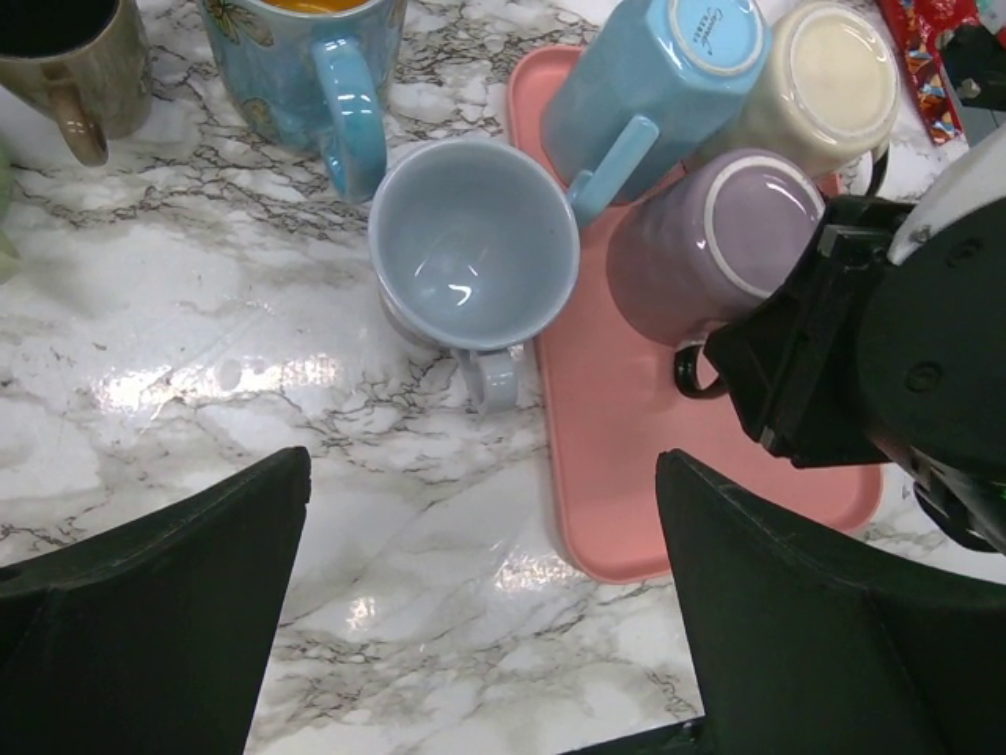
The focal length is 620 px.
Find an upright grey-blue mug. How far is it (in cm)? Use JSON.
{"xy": [473, 243], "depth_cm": 29.7}
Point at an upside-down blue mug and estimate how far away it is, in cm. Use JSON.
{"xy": [660, 87], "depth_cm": 26.8}
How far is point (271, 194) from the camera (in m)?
0.315
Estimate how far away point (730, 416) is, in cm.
37.6
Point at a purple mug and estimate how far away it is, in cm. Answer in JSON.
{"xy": [715, 236], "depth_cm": 28.4}
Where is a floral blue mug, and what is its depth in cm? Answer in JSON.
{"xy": [307, 54], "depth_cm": 22.9}
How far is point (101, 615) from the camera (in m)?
0.074
